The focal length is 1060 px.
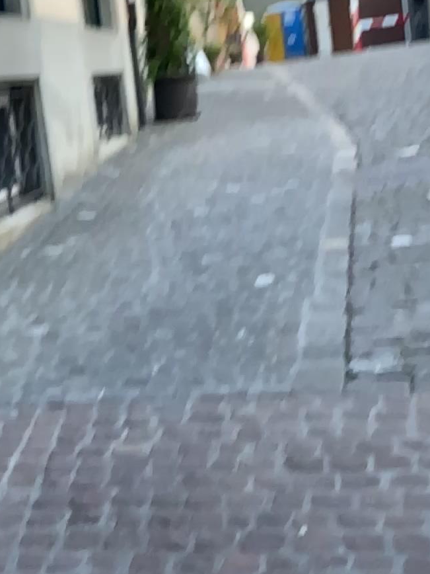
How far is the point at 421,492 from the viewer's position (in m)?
2.70

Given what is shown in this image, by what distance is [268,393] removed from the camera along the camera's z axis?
3.49 metres

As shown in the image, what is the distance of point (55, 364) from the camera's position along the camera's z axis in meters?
3.98

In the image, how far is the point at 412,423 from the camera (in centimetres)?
311

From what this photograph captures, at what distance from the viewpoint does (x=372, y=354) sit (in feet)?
12.1

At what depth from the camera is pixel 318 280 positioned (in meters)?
4.63

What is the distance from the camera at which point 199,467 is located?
299cm
